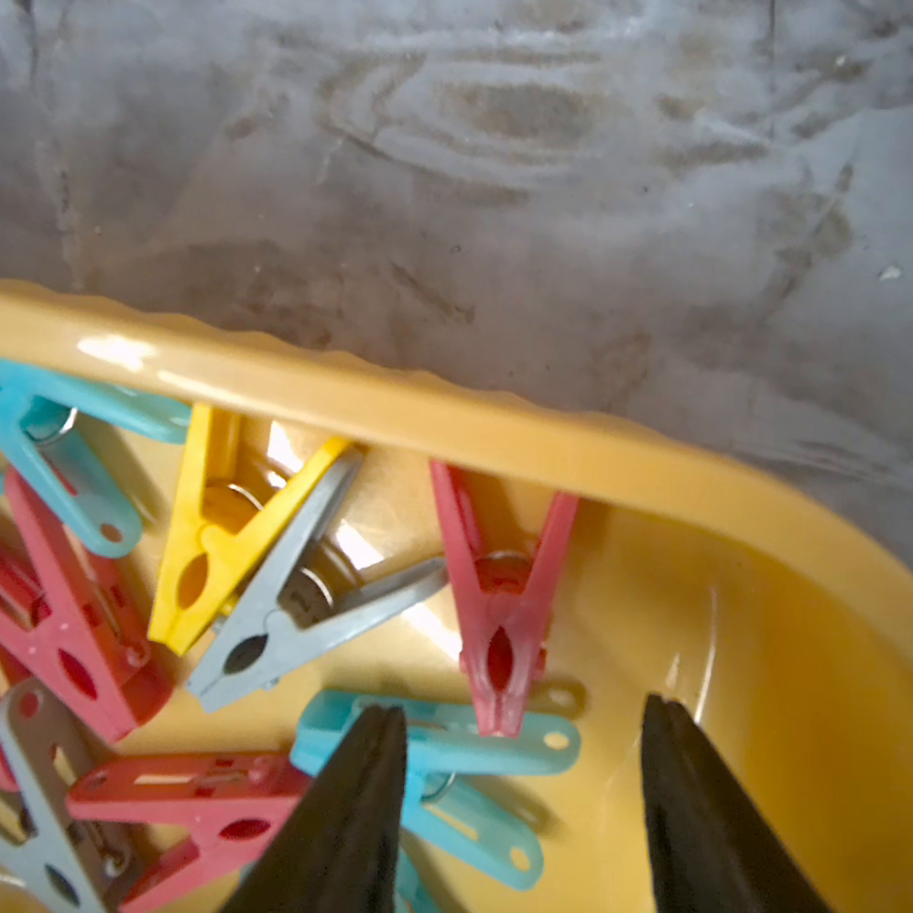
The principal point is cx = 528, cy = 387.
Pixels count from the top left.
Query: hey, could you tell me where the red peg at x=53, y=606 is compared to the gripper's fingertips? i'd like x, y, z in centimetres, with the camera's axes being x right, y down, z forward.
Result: (-9.3, -1.0, 2.5)
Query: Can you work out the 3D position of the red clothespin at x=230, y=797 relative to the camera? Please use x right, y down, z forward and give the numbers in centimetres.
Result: (-6.1, 8.0, 12.7)
